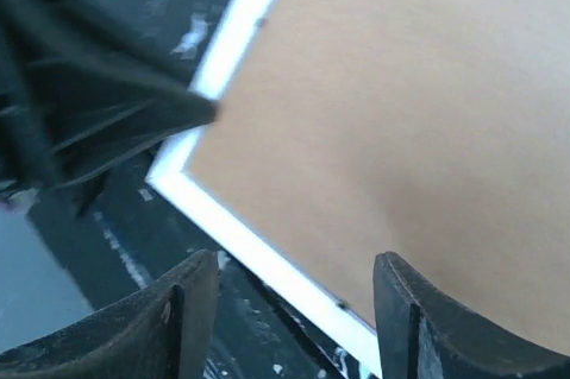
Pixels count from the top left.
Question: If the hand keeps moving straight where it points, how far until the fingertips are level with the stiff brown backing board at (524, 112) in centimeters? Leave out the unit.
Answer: 8.4

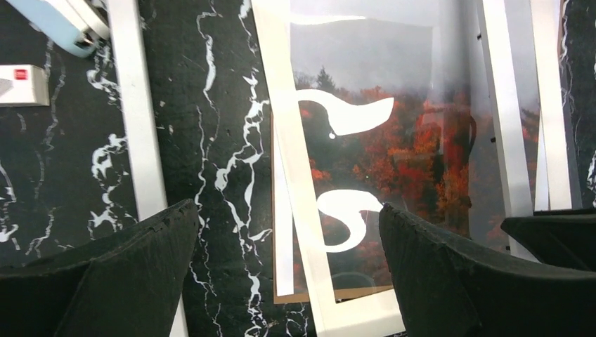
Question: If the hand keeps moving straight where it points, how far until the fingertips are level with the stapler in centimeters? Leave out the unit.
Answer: 15.4

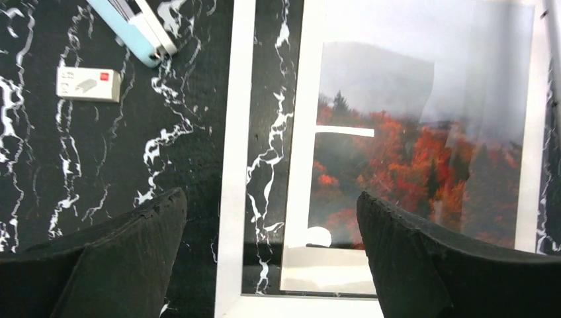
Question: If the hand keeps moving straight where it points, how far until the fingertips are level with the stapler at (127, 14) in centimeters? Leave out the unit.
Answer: 21.2

